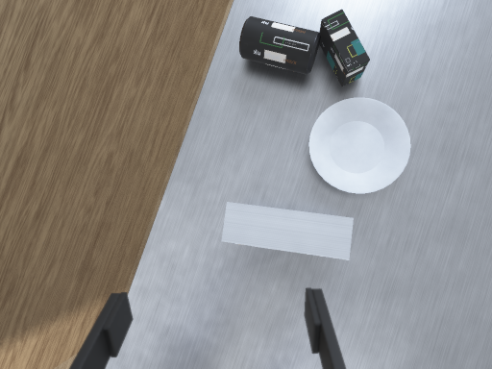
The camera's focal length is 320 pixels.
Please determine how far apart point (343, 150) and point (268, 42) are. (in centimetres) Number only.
21.1
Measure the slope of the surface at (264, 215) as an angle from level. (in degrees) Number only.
0
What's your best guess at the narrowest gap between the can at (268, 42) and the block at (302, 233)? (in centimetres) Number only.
22.6
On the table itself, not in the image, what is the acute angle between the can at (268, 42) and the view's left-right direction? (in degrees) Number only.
18
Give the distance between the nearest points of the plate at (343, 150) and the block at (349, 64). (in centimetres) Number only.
2.9
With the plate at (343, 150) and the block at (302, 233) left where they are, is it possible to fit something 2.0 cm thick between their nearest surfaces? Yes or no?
Yes.
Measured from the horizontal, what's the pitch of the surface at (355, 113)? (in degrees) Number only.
28
